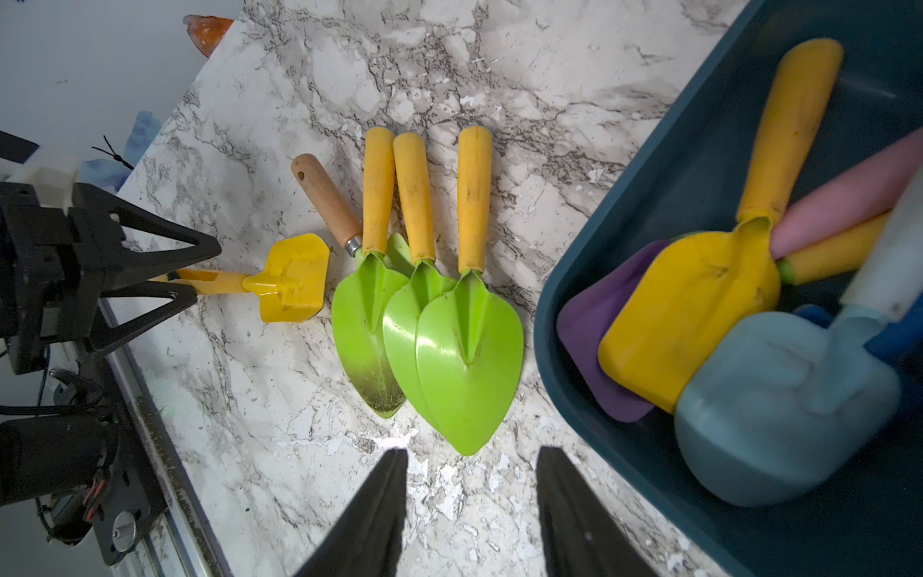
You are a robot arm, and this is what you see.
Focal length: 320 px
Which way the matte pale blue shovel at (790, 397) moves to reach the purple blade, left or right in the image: left.
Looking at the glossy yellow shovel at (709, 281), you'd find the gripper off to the left in this shot.
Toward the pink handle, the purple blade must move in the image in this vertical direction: up.
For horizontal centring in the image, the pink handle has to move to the left.
